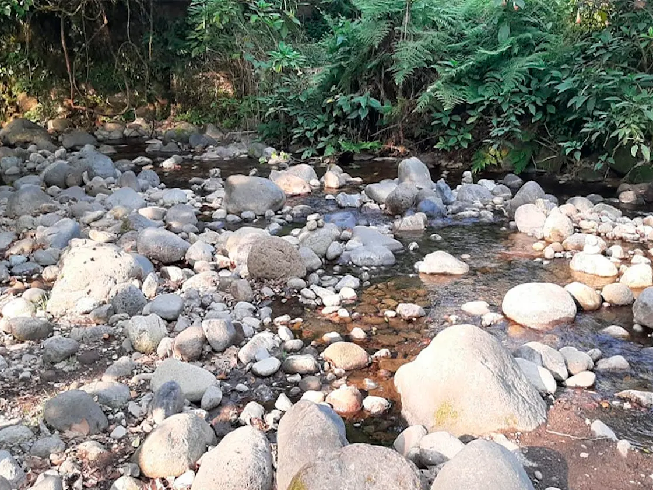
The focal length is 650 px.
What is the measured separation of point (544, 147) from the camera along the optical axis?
788 centimetres

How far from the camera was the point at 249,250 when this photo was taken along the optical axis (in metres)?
4.63

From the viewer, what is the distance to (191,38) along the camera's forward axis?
10526 millimetres

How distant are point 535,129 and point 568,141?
458 millimetres

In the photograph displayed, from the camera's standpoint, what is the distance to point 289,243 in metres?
4.59

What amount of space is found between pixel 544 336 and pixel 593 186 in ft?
13.5

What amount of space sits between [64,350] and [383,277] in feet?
7.30

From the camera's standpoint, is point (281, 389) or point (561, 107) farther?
point (561, 107)

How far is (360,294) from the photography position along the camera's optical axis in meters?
4.34

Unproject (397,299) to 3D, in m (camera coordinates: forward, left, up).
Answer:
(4.26, -0.47, -0.36)

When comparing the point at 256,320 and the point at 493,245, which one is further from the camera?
the point at 493,245

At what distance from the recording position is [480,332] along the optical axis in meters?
3.07

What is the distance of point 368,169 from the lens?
27.0ft

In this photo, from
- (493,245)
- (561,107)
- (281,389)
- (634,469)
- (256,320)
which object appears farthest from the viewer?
(561,107)

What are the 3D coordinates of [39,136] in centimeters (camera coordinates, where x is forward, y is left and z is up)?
(977, 433, 164)

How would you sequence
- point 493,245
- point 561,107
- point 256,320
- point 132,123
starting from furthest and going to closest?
point 132,123 > point 561,107 > point 493,245 > point 256,320

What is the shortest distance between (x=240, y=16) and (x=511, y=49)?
12.9ft

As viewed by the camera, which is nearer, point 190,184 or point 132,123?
point 190,184

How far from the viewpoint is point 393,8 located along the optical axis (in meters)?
8.18

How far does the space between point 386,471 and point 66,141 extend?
891 cm

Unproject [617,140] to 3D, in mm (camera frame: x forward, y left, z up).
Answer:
(7212, -3206, 1146)

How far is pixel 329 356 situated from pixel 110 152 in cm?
712

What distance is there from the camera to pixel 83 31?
11.0 m
